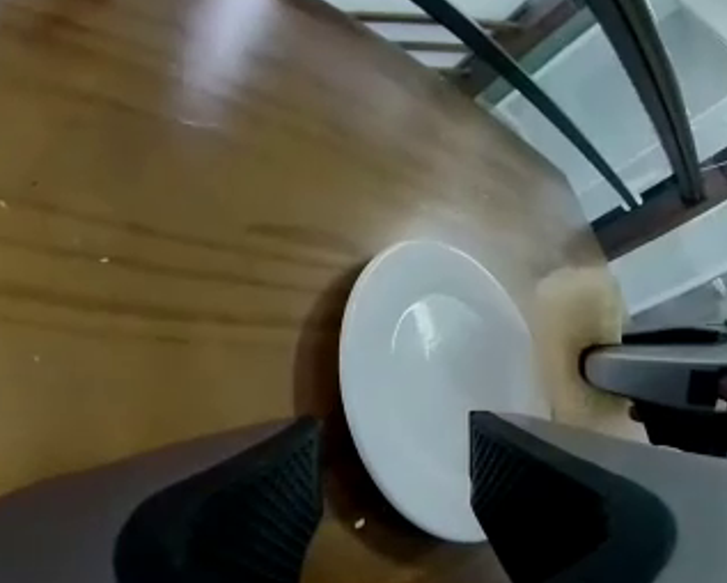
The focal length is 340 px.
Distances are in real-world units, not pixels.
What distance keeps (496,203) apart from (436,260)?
15.6cm

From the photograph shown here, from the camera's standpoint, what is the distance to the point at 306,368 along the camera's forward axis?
143mm

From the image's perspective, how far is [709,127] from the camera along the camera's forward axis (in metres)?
2.040

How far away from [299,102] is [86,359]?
179mm

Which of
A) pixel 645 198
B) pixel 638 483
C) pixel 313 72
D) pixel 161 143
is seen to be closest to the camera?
pixel 638 483

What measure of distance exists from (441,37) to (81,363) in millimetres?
2292

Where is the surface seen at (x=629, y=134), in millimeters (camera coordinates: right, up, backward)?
(2661, 1523, -2671)

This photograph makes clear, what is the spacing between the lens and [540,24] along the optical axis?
5.122 feet

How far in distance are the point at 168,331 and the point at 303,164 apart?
0.370 ft

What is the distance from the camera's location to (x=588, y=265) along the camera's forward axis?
0.431 metres

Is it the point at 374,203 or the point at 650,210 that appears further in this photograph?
the point at 650,210

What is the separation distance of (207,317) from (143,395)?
3.6 cm

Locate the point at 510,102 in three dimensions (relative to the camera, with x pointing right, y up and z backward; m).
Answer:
(1.672, 2.158, -3.396)

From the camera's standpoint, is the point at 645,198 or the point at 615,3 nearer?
the point at 615,3

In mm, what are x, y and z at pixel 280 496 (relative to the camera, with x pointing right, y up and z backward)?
(-19, -48, -76)

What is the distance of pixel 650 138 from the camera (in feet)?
8.246

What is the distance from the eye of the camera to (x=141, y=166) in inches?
5.02

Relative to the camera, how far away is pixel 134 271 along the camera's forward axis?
11.5cm

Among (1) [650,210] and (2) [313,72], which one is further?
(1) [650,210]

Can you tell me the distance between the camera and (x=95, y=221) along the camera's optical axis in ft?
0.362

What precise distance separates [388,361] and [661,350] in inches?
5.72

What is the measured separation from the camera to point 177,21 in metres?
0.157

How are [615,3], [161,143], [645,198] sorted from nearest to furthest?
[161,143] → [615,3] → [645,198]
